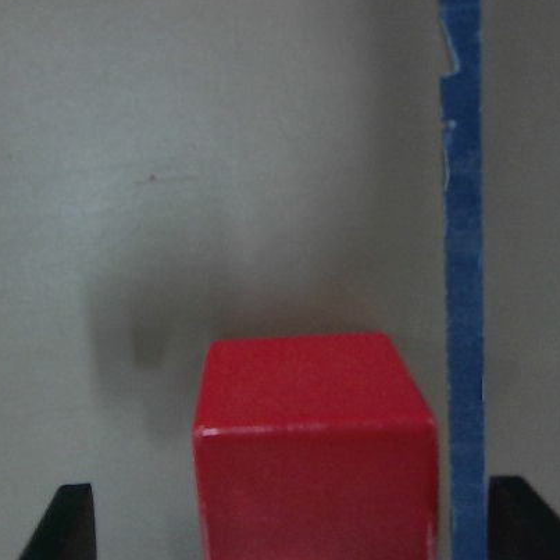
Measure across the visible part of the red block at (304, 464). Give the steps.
Real size ≈ 4.8 cm
Endpoints: (195, 464), (438, 464)
Size in pixels = 438 - 195 = 243 px
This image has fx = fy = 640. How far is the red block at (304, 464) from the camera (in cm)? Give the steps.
Depth = focal length · real size / size in pixels = 640 · 4.8 / 243 = 12.6 cm
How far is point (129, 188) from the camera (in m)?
0.167
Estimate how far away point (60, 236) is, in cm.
17.1
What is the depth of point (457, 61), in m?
0.157
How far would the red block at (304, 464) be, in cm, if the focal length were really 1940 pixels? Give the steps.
Depth = focal length · real size / size in pixels = 1940 · 4.8 / 243 = 38.3 cm
